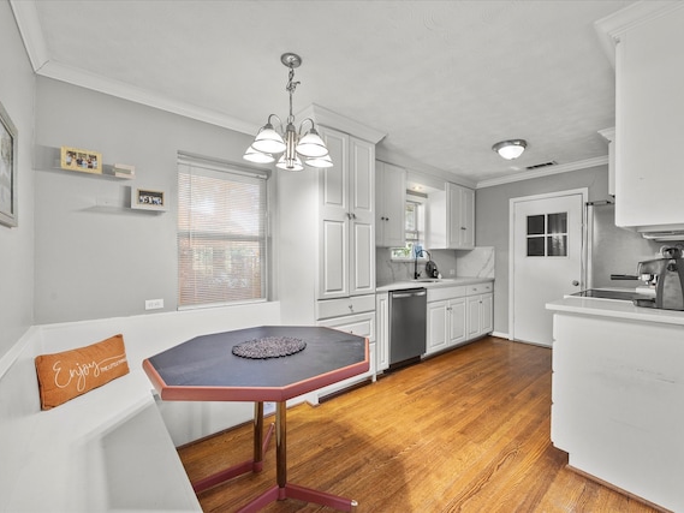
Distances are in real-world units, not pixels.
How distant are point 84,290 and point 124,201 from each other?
64cm

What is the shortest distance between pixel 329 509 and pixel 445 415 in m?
1.25

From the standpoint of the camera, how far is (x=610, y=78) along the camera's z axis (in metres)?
2.09

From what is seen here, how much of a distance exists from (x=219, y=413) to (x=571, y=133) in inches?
156

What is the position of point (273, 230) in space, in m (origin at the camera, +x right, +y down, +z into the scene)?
(-0.63, -0.25, 3.08)

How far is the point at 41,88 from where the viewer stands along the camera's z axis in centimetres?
207

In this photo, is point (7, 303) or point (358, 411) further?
point (358, 411)

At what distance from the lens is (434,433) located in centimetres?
225

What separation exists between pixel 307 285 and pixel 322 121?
4.56 ft

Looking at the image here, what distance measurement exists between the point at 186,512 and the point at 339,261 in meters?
2.06

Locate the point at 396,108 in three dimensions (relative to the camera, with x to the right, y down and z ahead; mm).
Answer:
(453, -1218, 2643)

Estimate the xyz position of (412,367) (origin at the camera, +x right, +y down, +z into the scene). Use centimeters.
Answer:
(81, 124, 360)

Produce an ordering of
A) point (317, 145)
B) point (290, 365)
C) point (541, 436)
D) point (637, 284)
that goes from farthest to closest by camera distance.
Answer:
point (637, 284), point (541, 436), point (317, 145), point (290, 365)

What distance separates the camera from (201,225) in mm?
2716

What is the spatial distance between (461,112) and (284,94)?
4.79 feet

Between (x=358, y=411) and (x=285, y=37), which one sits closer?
(x=285, y=37)

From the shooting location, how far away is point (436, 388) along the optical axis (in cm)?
300

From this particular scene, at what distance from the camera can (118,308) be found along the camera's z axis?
2.31 meters

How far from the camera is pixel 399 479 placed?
1777mm

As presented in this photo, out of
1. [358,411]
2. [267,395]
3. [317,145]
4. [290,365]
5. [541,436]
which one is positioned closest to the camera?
[267,395]

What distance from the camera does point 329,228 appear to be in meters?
2.84

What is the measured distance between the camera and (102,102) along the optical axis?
227cm

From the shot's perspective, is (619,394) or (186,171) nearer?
(619,394)
